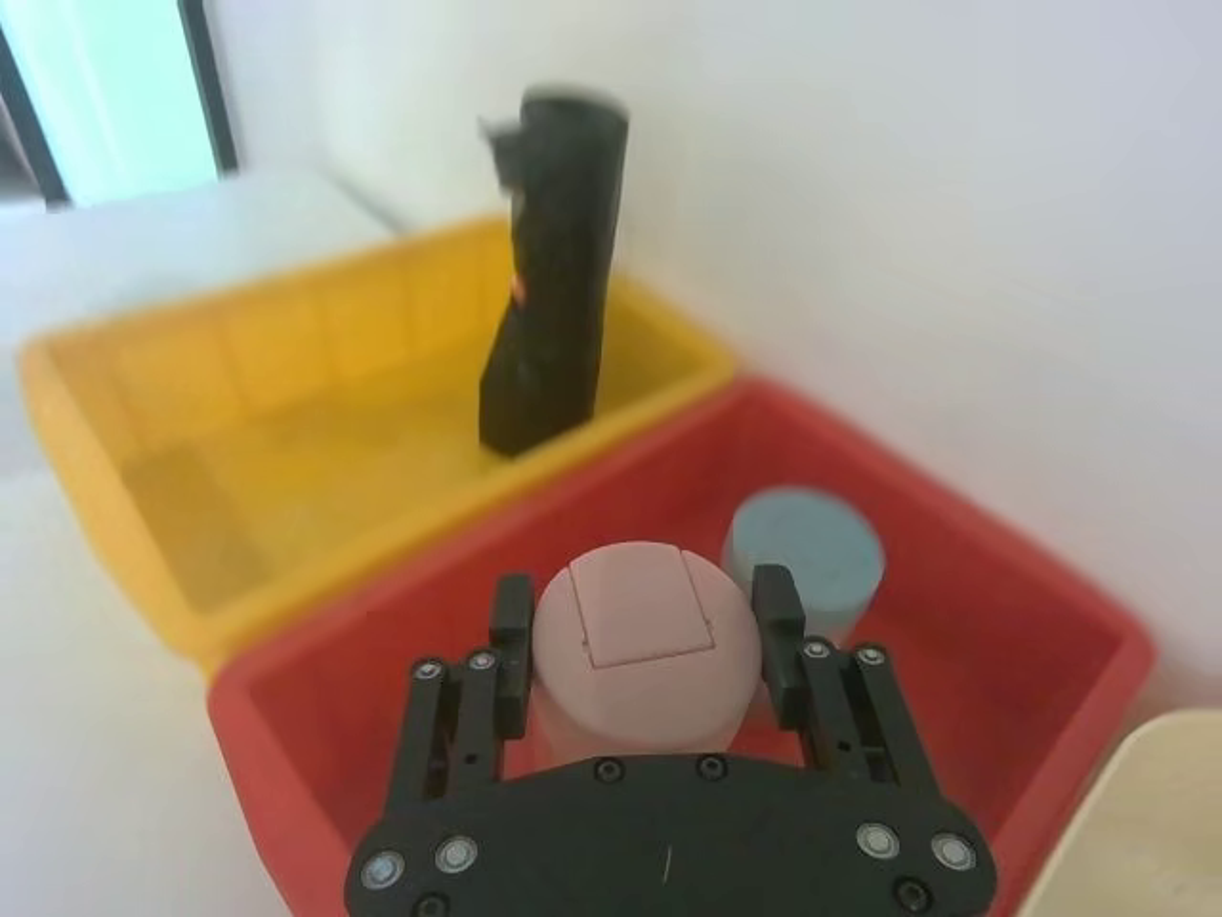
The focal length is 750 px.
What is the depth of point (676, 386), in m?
0.315
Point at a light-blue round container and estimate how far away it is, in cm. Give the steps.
Pixel: (802, 549)
Opposite edges: (738, 509), (874, 595)
Span in pixels = √((874 − 738)² + (595 − 509)²) = 161 px
Real span ≈ 4.9 cm
Depth = focal length × real span ÷ span in pixels = 750 × 4.9 ÷ 161 = 22.8 cm
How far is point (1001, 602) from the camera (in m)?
0.269
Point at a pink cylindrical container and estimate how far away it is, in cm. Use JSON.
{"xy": [640, 640], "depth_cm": 15.6}
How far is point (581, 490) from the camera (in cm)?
26.7
